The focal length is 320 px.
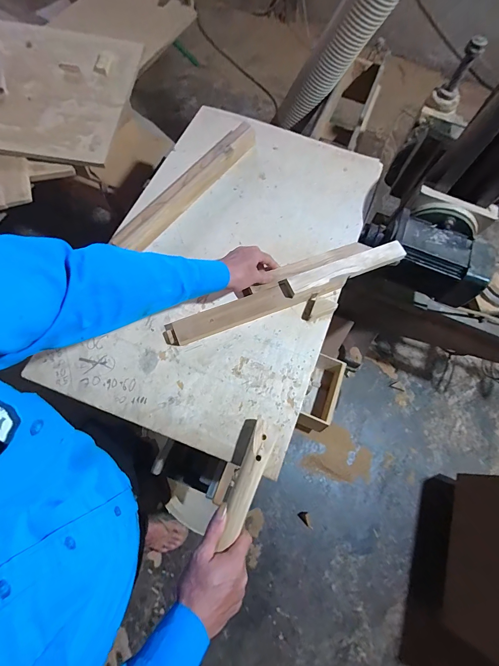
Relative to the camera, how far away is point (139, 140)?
1.220m

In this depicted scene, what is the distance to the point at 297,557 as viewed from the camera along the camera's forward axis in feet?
4.096

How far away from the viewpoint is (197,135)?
2.599 feet

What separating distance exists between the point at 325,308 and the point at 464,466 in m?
1.248

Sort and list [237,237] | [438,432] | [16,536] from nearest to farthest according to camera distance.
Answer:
[16,536]
[237,237]
[438,432]

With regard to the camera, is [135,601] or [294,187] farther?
[135,601]

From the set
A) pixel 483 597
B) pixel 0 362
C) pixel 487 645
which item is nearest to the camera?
pixel 0 362

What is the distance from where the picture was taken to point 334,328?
4.319ft

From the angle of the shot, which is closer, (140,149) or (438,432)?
(140,149)

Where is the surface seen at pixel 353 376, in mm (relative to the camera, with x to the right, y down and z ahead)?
(505, 209, 1546)

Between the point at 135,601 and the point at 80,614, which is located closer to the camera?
the point at 80,614

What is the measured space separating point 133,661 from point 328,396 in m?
1.137

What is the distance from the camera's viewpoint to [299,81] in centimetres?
105.8

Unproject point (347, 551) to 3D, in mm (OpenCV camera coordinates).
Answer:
(388, 866, 1262)

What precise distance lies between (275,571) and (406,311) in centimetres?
109.1

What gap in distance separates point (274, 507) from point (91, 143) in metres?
1.412

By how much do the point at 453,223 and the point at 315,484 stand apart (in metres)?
1.106

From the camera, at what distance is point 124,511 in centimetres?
39.8

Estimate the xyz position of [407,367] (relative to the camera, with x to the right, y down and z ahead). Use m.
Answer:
(0.768, 0.166, 1.554)

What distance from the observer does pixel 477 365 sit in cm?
151.8

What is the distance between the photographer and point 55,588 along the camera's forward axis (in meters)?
0.269

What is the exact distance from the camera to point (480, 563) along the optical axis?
43.93 inches

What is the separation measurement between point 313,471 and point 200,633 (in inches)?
41.84
